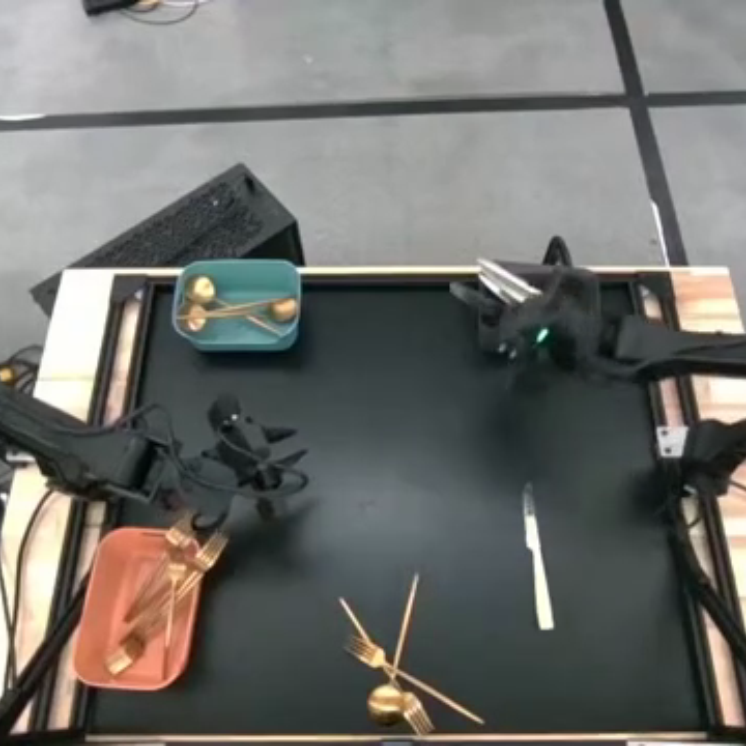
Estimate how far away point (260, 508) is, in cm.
85.9
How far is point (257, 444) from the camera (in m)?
0.815
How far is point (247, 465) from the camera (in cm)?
82.0
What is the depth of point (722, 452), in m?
0.873
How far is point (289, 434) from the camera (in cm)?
92.7
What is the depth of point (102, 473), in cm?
75.4
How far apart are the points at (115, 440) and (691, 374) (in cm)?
66.4
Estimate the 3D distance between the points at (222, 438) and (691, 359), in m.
0.561
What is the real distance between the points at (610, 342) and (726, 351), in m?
0.122
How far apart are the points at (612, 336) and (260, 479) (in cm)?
47.7
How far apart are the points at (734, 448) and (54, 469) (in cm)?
89.3
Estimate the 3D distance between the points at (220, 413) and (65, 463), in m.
0.220
